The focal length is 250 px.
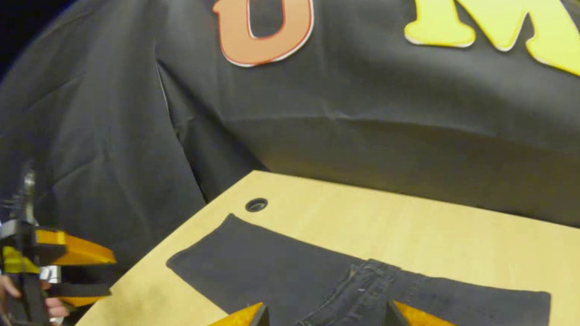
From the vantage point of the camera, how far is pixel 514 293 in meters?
0.175

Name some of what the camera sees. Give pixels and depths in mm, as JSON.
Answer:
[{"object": "wooden table", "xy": [442, 233], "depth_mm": 360}]

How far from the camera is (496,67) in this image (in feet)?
0.896

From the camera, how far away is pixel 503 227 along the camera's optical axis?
322 mm

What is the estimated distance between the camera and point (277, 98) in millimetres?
604

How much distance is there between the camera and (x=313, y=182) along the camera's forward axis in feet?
2.097

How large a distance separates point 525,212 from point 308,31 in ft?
2.131

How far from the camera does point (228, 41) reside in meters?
0.619

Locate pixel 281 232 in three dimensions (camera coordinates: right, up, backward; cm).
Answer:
(-1.9, -15.6, -46.4)

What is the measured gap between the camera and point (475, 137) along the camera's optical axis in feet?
1.140

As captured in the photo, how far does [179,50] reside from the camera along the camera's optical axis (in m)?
0.719

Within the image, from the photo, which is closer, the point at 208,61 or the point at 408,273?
the point at 408,273

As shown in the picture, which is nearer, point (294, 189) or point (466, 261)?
point (466, 261)

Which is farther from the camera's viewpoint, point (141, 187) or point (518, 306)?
point (141, 187)

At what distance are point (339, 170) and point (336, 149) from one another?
0.062m

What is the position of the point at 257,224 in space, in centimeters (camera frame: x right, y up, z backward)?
(-7.2, -14.9, -50.3)

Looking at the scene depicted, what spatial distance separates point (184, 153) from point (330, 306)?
0.858 meters

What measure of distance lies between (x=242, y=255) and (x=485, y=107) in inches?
20.99
